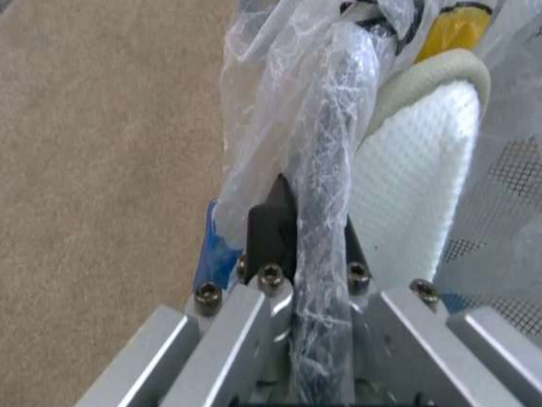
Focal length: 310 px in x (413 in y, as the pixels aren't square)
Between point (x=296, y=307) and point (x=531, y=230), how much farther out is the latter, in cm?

10.4 centimeters

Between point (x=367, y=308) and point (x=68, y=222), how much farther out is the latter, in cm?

28.8 centimeters

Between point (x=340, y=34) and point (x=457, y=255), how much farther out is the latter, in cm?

13.0 centimeters

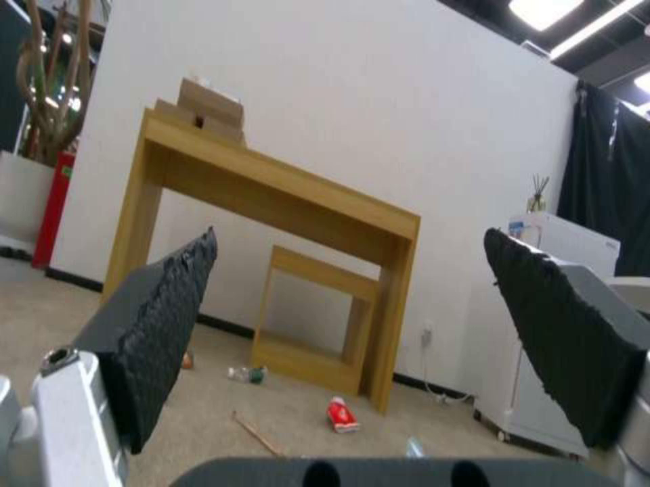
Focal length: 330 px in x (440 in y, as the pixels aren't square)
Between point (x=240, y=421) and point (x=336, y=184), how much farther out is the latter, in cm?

49.3 centimeters

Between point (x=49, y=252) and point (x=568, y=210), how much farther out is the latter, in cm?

51.5 centimeters

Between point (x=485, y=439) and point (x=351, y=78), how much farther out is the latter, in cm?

45.7 centimeters

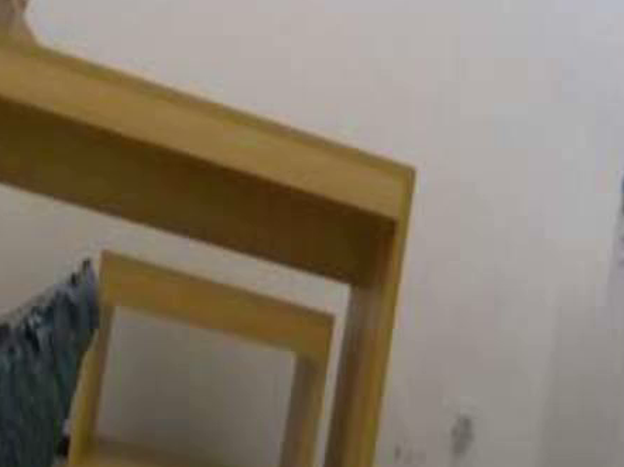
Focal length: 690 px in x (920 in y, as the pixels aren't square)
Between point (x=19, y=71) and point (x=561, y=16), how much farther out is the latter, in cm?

89.4 centimeters

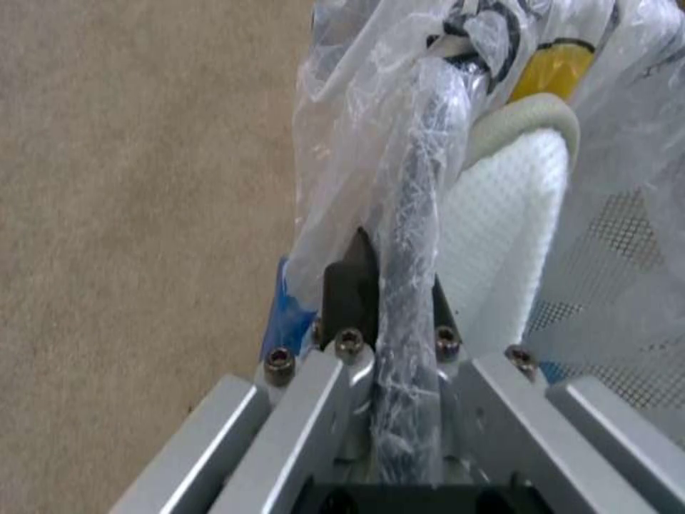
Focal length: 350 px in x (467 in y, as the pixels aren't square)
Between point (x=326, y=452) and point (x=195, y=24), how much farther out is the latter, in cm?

39.0 centimeters

